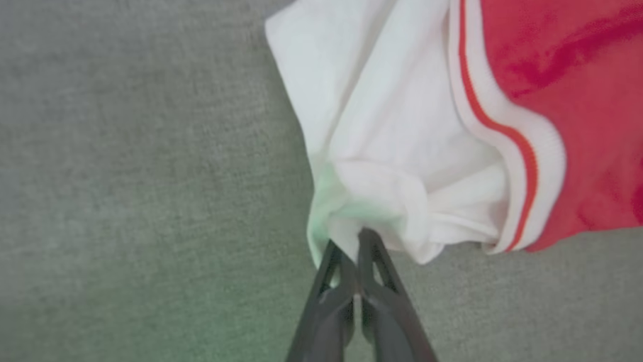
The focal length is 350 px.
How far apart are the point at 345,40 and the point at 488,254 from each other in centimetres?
9.7

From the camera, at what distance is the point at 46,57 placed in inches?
4.60

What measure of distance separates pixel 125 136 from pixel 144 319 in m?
0.06

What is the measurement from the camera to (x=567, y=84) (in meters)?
0.12

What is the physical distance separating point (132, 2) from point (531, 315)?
187mm

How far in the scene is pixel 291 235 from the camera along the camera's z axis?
117mm

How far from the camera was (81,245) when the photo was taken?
0.372ft

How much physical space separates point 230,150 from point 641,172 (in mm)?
165

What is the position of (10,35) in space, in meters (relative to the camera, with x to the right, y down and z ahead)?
(-0.100, -0.047, 0.118)

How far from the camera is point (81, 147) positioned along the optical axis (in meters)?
0.11

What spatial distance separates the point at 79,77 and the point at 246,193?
64 mm

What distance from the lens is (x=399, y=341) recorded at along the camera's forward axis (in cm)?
6.4

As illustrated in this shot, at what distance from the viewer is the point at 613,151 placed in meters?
0.12

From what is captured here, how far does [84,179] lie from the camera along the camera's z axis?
114 mm

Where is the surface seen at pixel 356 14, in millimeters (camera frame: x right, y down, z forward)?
(11, -55, 114)

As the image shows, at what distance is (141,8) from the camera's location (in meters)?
0.12

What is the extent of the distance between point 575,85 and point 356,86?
0.281 feet

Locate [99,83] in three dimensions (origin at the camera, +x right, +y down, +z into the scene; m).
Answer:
(-0.070, -0.031, 0.116)
